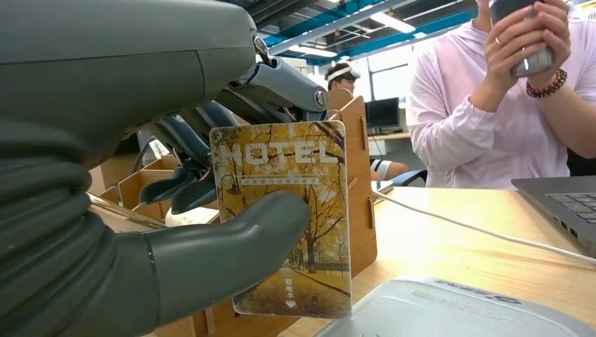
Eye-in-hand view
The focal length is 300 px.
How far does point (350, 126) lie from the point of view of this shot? 19.7 centimetres
